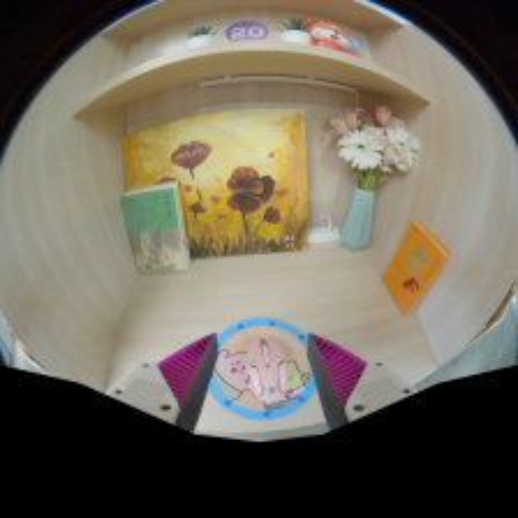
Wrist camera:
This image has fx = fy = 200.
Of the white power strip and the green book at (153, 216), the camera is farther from the white power strip.
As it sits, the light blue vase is nineteen centimetres tall.
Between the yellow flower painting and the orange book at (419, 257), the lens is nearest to the orange book.
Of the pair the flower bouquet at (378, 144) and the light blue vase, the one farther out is the light blue vase.
